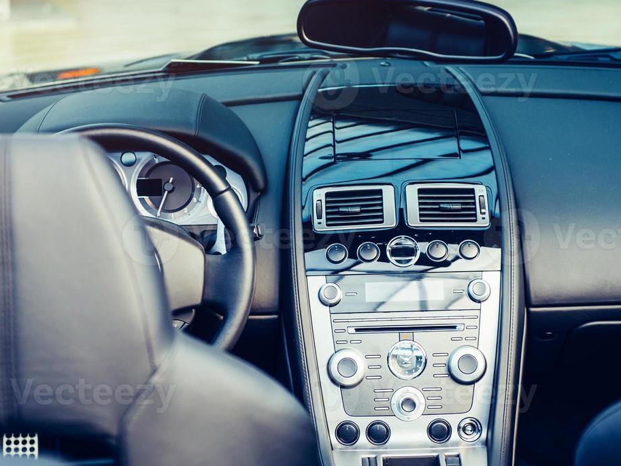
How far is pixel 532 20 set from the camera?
526 cm

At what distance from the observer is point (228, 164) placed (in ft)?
8.44

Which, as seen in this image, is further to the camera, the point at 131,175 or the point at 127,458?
the point at 131,175

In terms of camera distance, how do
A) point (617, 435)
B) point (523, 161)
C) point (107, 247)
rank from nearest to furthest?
point (107, 247) < point (617, 435) < point (523, 161)

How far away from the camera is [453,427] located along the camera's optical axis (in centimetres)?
249

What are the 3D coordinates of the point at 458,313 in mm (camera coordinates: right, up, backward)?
(433, -236, -2527)

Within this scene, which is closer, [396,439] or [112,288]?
[112,288]

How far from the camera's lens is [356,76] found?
304cm

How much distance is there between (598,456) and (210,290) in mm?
1049

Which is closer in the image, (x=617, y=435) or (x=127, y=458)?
(x=127, y=458)

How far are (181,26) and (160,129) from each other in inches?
241

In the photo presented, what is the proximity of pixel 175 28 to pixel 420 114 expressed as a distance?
5840 millimetres

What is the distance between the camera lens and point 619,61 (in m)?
3.08

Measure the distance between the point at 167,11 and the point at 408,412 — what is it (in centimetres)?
698

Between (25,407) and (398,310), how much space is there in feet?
4.32

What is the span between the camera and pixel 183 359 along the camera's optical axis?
1.52 m

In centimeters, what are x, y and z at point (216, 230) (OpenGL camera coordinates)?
(-26, 1, -247)

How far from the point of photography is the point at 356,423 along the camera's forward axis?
2.50 meters

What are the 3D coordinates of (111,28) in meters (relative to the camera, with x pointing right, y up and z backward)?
(-1.88, 1.93, -8.49)

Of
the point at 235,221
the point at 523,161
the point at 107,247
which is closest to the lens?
the point at 107,247

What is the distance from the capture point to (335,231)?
258 centimetres

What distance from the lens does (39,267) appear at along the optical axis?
138 centimetres

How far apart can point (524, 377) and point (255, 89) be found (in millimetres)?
1341
